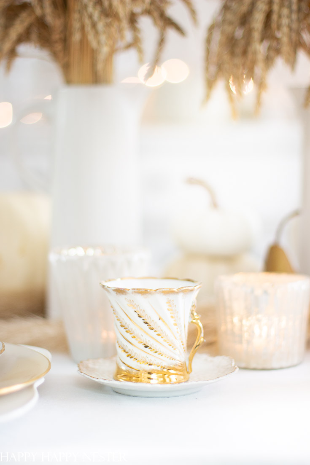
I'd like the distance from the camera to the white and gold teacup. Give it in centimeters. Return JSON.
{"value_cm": 56.5}

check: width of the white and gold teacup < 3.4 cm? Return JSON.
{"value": false}

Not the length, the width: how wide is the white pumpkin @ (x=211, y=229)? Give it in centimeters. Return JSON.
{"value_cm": 9.5}

